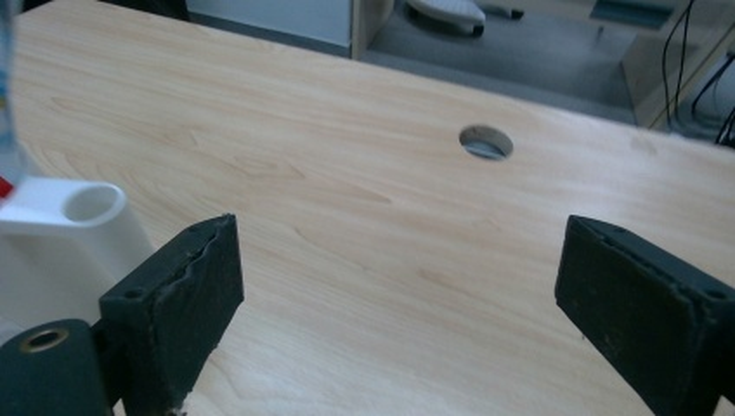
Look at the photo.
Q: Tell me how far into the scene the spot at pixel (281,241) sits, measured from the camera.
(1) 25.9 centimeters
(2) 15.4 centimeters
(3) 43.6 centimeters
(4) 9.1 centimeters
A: (1) 25.9 centimeters
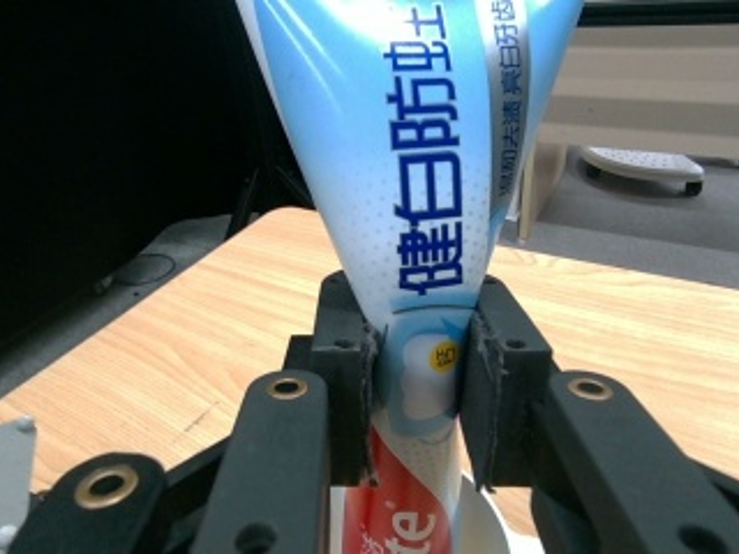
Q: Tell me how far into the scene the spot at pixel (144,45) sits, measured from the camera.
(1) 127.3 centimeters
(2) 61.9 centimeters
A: (1) 127.3 centimeters
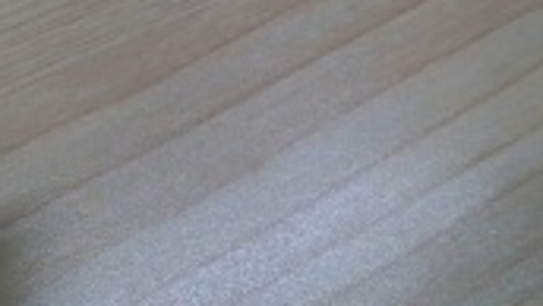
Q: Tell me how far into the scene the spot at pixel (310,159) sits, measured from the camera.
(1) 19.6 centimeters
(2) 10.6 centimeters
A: (2) 10.6 centimeters
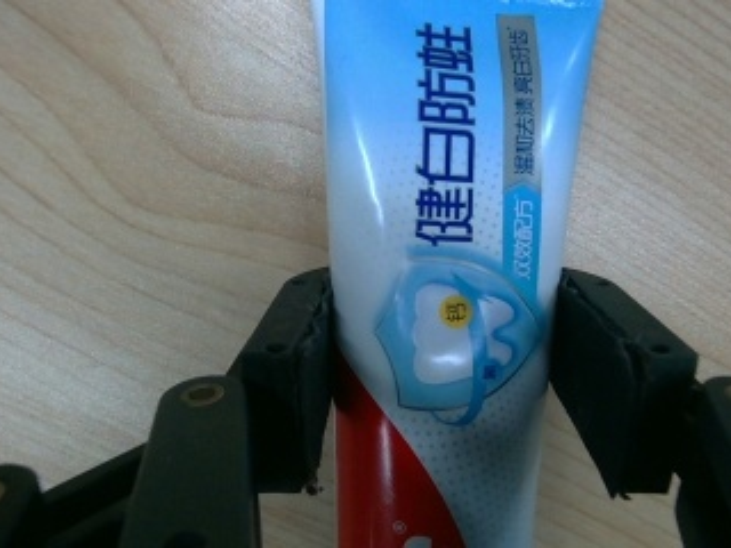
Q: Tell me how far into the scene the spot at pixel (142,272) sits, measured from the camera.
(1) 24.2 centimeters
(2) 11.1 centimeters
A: (2) 11.1 centimeters
